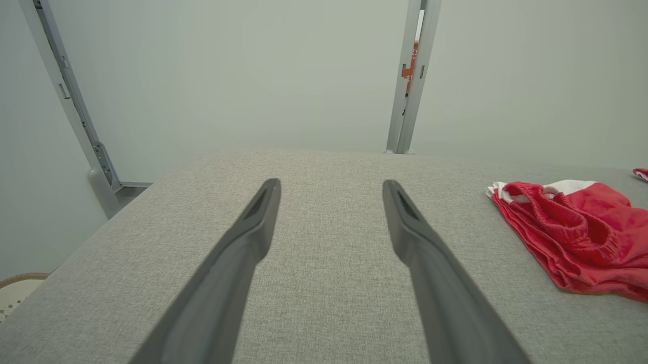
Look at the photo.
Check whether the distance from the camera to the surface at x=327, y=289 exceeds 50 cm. no
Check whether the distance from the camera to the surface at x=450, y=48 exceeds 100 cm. no
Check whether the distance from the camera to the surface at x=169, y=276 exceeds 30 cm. no
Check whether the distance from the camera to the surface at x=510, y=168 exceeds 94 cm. no
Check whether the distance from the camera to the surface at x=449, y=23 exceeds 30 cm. yes
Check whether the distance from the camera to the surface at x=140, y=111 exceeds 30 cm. yes
